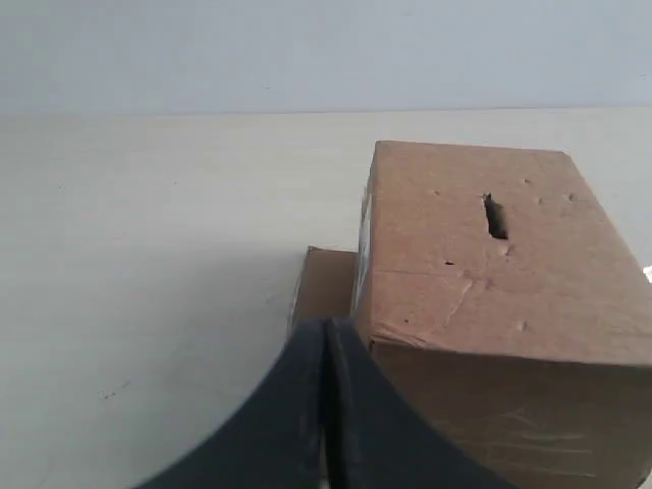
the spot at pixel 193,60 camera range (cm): 64.3
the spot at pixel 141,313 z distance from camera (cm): 37.4
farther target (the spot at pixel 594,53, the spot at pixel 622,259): spot at pixel 594,53
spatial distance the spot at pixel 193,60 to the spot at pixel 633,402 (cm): 59.5
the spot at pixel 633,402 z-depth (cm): 21.0
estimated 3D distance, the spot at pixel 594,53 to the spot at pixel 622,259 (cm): 51.4
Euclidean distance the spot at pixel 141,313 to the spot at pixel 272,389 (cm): 32.0
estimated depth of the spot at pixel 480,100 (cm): 69.4
